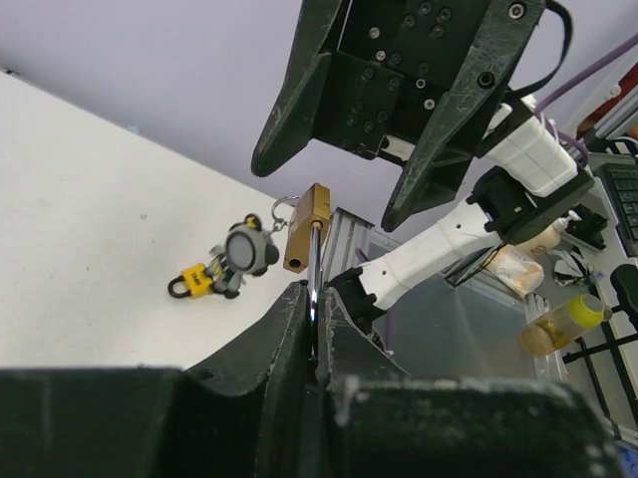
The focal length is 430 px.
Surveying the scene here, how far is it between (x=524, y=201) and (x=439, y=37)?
0.38 metres

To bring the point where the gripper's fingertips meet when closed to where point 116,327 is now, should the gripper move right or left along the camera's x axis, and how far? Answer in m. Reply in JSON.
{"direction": "left", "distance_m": 0.276}

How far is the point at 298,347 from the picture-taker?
108 millimetres

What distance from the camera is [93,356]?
1.835ft

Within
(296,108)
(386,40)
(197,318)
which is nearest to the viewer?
(296,108)

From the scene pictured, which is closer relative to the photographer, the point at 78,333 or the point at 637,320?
the point at 78,333

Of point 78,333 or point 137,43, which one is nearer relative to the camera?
point 78,333

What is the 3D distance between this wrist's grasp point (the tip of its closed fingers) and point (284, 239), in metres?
0.68

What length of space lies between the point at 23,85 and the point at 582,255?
304.0 centimetres

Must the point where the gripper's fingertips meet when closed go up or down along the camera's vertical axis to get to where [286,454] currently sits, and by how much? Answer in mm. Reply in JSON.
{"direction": "down", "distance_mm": 25}

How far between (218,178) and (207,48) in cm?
23.6

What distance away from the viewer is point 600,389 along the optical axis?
2.17 m

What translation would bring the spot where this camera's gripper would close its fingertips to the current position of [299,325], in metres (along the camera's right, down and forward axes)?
(-0.003, 0.004, -0.036)

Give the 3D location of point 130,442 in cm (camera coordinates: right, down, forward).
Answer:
(-1.3, 1.5, 3.1)

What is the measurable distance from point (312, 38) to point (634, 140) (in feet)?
2.20

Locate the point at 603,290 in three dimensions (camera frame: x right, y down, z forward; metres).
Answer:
(1.724, 0.310, 2.547)

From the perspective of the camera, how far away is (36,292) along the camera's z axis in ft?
1.90

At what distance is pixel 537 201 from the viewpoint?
0.51m

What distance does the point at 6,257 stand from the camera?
1.947 feet

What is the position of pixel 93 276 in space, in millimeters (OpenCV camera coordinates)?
(-326, 54, 627)

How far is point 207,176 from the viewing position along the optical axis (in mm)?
848

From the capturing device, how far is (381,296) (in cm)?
60.6

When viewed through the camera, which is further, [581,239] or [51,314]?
[581,239]

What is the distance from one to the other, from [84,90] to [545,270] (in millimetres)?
2581

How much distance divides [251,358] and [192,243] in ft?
2.23

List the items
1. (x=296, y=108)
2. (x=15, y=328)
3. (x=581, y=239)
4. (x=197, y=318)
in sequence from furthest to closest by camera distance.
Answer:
1. (x=581, y=239)
2. (x=197, y=318)
3. (x=15, y=328)
4. (x=296, y=108)

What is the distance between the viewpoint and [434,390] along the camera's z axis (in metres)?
0.03
